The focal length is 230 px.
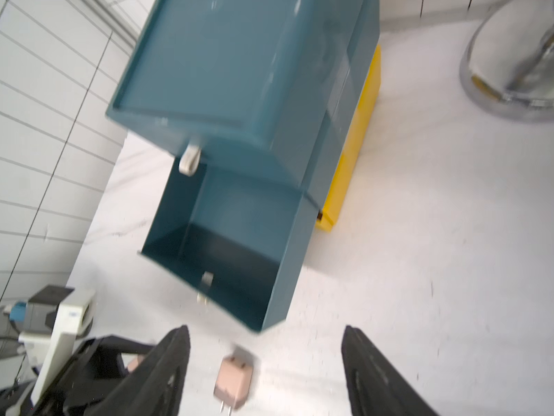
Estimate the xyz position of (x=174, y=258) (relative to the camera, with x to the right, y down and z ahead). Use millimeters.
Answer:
(-136, 62, 301)

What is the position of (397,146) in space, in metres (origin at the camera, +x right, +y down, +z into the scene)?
(0.160, -0.077, 0.321)

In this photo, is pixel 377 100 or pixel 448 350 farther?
pixel 377 100

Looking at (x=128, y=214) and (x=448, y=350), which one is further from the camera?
(x=128, y=214)

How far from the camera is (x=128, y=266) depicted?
1.585 ft

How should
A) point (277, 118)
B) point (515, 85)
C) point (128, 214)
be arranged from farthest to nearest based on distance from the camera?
point (128, 214) > point (515, 85) > point (277, 118)

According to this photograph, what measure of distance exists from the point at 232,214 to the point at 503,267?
294mm

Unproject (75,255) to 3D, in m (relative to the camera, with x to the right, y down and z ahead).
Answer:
(-0.560, 0.123, 0.619)

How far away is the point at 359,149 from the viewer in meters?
0.34

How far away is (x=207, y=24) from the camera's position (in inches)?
7.29

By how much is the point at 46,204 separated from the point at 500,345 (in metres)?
0.85

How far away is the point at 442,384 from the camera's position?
0.794 feet

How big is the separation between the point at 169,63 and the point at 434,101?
32.3 centimetres

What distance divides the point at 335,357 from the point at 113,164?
72.5 cm

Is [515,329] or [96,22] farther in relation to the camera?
[96,22]

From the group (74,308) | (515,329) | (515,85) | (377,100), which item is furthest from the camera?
(377,100)

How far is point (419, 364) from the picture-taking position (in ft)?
0.83

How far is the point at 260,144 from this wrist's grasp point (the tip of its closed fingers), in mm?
97

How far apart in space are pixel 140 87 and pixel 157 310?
0.36 m

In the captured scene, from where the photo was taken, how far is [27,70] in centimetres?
47.5

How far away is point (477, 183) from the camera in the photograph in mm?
274

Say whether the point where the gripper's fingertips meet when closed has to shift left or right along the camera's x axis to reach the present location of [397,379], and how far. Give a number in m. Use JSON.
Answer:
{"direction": "right", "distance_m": 0.039}

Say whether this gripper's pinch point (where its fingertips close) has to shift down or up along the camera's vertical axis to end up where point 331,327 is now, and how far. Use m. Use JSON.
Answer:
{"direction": "down", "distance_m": 0.088}

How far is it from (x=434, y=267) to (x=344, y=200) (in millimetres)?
125

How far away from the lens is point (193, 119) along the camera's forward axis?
6.34 inches

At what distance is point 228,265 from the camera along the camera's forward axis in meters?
0.28

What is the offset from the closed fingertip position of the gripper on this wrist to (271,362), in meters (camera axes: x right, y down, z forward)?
(-0.005, 0.143, 0.219)
